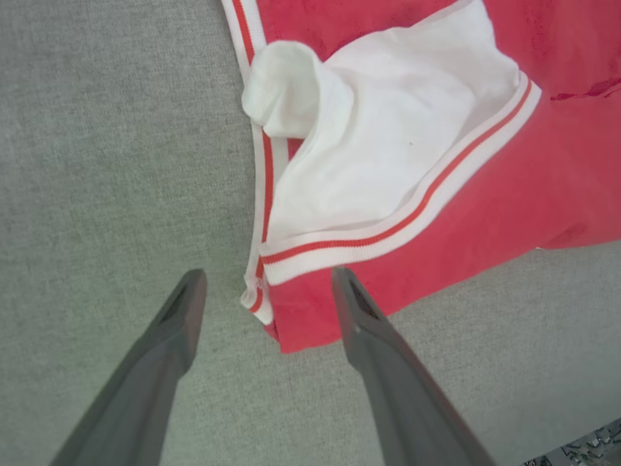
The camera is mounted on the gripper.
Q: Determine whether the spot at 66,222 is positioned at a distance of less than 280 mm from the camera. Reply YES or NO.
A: YES
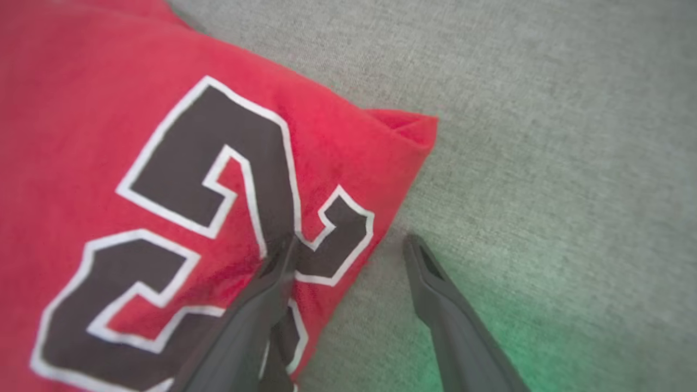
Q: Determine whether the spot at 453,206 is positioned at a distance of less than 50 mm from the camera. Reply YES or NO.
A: NO
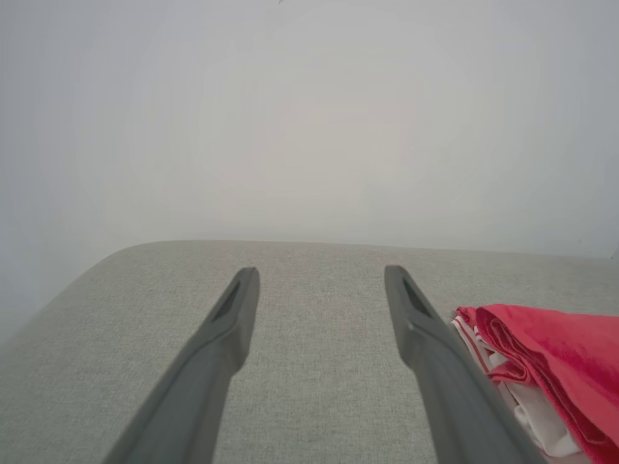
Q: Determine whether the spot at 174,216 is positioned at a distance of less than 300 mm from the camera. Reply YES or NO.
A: NO
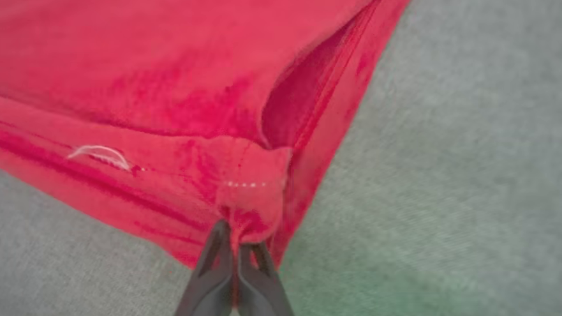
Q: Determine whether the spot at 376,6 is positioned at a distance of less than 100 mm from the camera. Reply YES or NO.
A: NO
